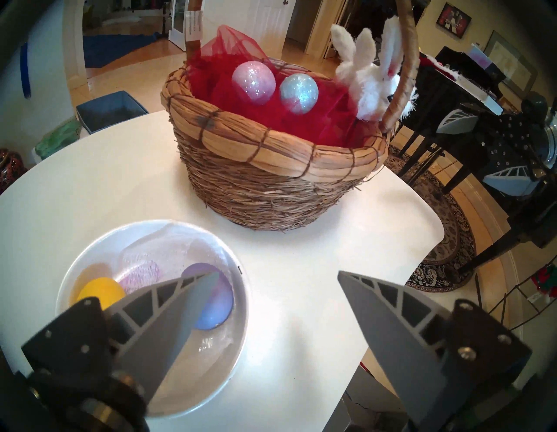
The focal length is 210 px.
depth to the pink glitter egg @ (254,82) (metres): 0.175
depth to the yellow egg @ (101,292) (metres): 0.125
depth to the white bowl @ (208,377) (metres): 0.135
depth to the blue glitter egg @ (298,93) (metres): 0.196
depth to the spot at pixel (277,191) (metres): 0.182
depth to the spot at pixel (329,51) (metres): 3.854
